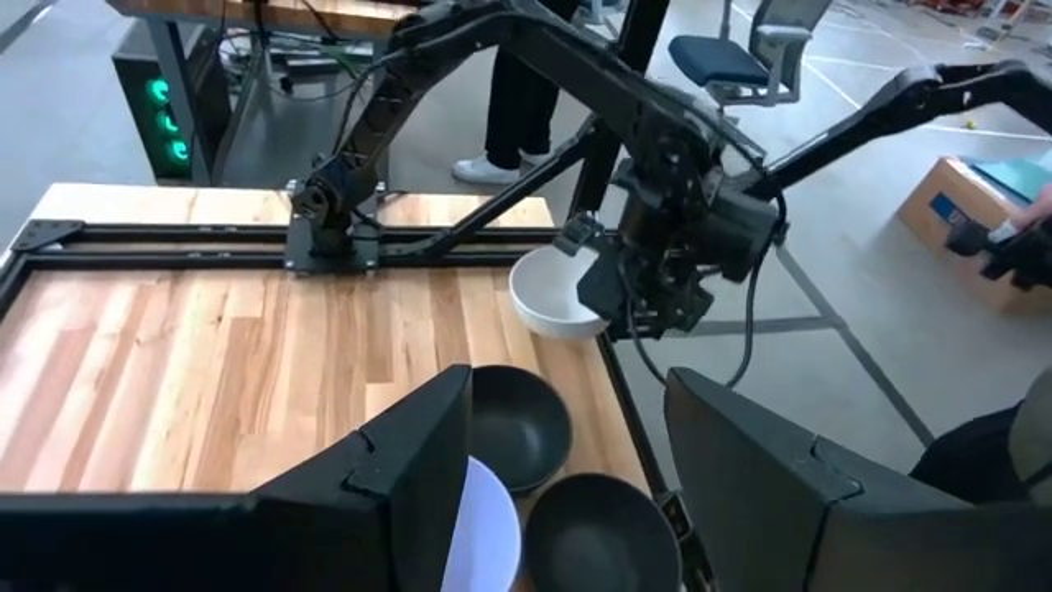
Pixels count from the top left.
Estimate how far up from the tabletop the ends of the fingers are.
around 0.483 m
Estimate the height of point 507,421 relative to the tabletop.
around 0.029 m
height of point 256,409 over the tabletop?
around 0.000 m
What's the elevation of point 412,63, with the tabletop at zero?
around 0.338 m
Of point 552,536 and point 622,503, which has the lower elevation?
point 552,536
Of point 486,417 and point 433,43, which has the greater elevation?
point 433,43
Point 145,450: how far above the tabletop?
around 0.000 m
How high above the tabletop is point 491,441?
around 0.026 m
